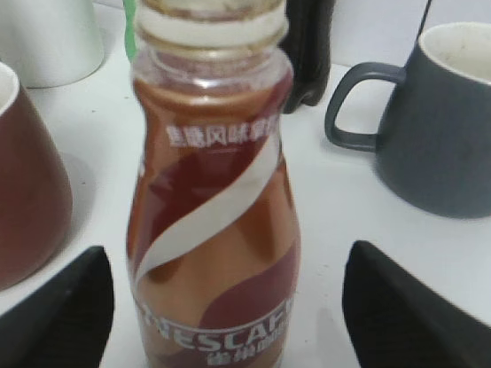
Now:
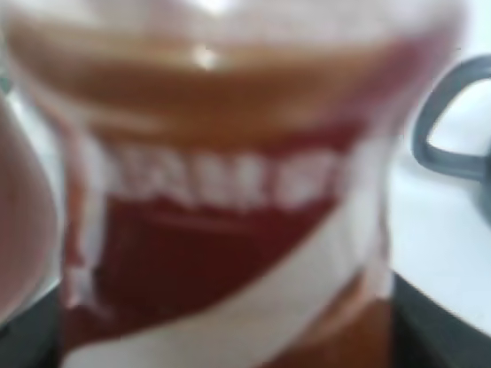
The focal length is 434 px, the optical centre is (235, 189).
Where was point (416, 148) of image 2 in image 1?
[327, 130]
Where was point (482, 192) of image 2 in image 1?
[376, 160]
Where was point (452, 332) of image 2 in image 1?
on the gripper
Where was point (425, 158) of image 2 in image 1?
[334, 137]
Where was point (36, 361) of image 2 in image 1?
on the gripper
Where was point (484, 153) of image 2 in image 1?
[376, 132]
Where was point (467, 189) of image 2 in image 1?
[368, 159]
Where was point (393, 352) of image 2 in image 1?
on the gripper
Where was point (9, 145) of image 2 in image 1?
[41, 141]
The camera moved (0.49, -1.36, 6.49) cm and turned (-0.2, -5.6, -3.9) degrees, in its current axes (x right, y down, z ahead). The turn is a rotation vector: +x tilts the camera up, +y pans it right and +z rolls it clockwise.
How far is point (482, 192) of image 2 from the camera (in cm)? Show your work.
Same point in image 1: (376, 160)
Lens distortion: small
Corrected for the turn = (376, 160) rotated by (0.2, 5.6, 3.9) degrees = (426, 169)
Shift in x = 426 − 482 = -56 px
Pixels from centre = 426 − 235 = 191 px
Depth = (focal length × move right − pixels from centre × move ahead) ÷ shift = (434 × 0.49 − 191 × 6.49) ÷ (-56) = (212.66 − 1239.59) ÷ (-56) = -1026.93 ÷ (-56) = 18.3 cm
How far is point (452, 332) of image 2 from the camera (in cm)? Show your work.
Same point in image 1: it moves with the camera, so can't triangulate
Depth ≈ 7.7 cm
